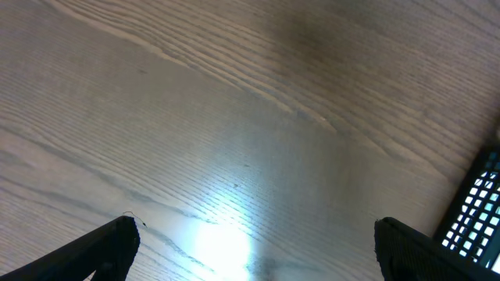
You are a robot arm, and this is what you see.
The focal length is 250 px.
Operator: Looking at the wrist camera feed, what's the up/down separation between the black basket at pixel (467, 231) and the gripper's pointing line? (in millimeters)
Robot: Down by 152 mm
Operator: How far to the side of the end effector does the black basket lie? (in millimeters)
Robot: Right by 252 mm
Operator: would 80 mm of forward travel leave the gripper short of the black basket
Robot: Yes
